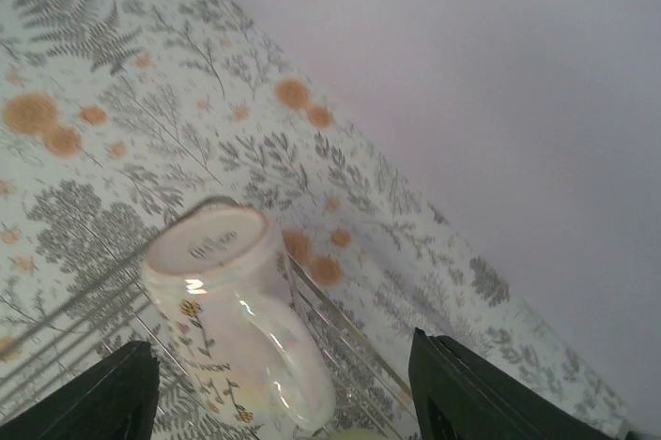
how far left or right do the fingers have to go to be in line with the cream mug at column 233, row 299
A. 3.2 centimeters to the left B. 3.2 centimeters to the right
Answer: A.
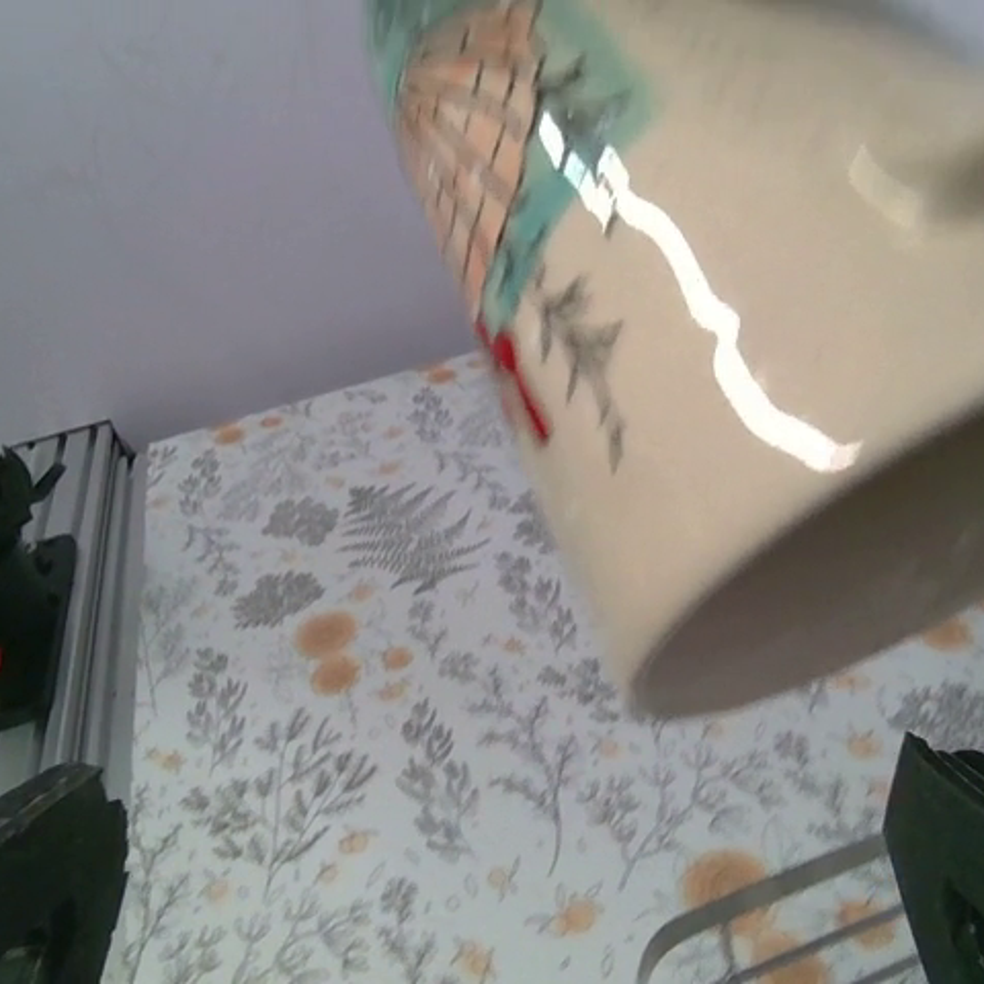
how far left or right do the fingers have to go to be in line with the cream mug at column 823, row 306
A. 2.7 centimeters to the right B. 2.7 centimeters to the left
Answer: A.
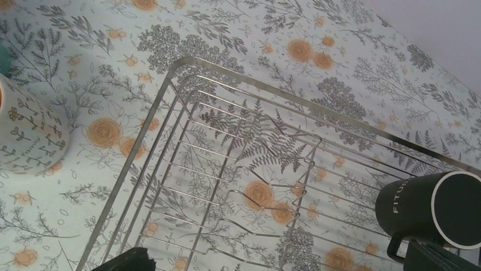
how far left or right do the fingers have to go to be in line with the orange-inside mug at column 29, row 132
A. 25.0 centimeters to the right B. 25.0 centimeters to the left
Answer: B.
